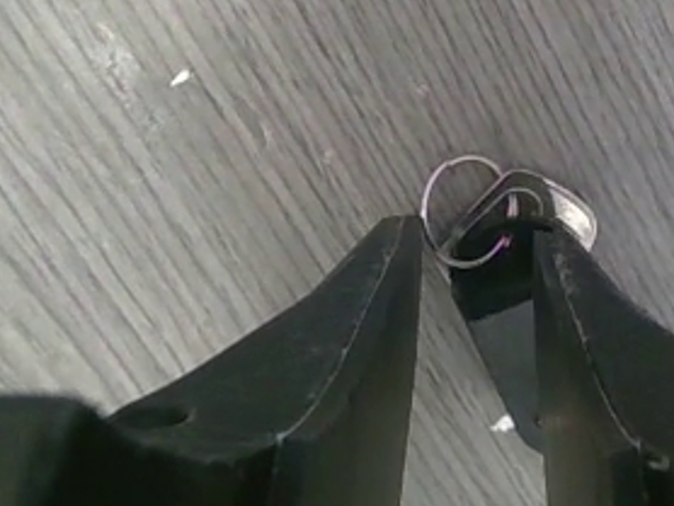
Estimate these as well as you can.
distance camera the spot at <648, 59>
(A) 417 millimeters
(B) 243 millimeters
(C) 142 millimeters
C
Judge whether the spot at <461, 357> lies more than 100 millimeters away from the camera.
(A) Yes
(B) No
A
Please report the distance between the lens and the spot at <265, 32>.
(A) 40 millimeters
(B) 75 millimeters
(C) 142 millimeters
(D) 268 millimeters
C
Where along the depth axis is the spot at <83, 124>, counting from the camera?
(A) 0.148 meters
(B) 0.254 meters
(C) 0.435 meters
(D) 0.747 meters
A
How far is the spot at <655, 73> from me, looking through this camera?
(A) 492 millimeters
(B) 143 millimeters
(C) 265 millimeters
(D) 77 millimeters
B
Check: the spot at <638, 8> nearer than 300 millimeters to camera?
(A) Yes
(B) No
A
